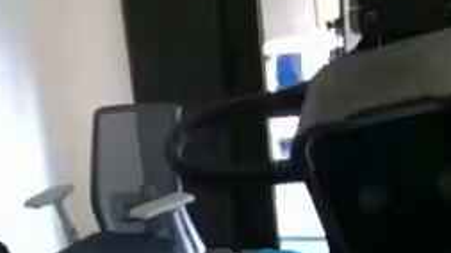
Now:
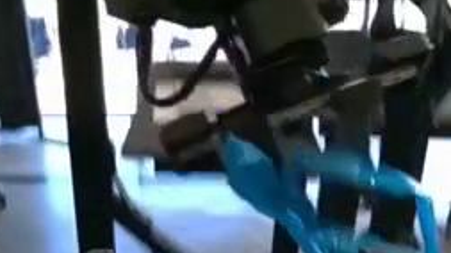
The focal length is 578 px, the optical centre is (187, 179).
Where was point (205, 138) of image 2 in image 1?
moved
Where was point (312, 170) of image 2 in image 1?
moved
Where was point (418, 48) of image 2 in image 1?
moved
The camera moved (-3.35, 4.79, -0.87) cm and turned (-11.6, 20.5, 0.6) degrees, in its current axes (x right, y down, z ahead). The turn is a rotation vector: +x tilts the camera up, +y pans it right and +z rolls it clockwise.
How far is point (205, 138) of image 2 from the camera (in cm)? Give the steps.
Same point in image 1: it moved, so can't triangulate
Estimated depth ~ 36.1 cm
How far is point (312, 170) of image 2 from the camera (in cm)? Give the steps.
Same point in image 1: it moved, so can't triangulate
Estimated depth ~ 35.3 cm
